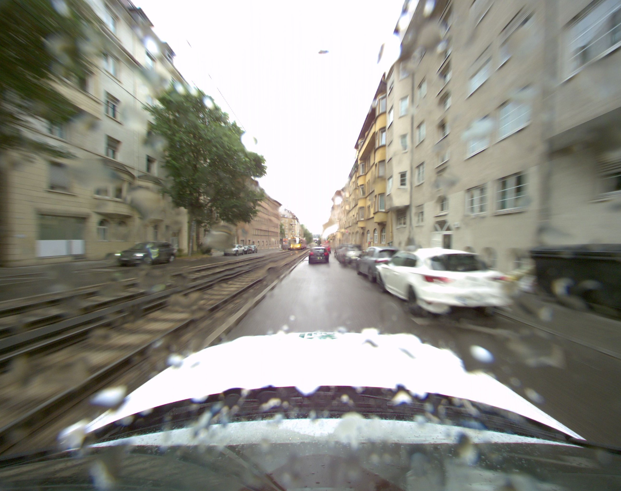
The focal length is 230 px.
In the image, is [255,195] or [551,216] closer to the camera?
[551,216]

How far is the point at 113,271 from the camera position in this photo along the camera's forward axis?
13.2 meters

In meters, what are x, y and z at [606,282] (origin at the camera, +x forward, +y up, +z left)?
(4.45, -0.72, -5.58)

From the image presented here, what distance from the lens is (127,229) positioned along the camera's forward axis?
19923 millimetres

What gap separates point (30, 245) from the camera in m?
13.1

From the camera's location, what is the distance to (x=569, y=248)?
5161 mm

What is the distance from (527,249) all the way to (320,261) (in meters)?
13.9

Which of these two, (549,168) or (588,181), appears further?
(549,168)

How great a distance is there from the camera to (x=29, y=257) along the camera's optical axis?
13100 millimetres

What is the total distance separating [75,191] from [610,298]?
2474 cm

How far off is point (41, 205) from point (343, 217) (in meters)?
54.7

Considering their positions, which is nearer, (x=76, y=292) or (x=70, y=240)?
(x=76, y=292)

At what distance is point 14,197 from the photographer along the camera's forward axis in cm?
1239

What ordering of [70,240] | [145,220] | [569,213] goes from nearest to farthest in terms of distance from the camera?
[569,213], [70,240], [145,220]

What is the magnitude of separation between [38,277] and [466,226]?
19.5m

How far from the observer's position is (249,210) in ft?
80.1

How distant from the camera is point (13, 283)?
350 inches

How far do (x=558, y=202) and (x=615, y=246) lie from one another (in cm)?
262

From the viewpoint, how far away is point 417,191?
15.7 metres

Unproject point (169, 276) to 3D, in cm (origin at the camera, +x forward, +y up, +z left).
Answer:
(1090, -147, 679)

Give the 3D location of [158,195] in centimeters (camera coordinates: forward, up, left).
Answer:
(2310, 476, 1553)

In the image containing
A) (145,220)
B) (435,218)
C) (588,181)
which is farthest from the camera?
(145,220)

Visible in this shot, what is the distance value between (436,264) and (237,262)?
17.7 metres
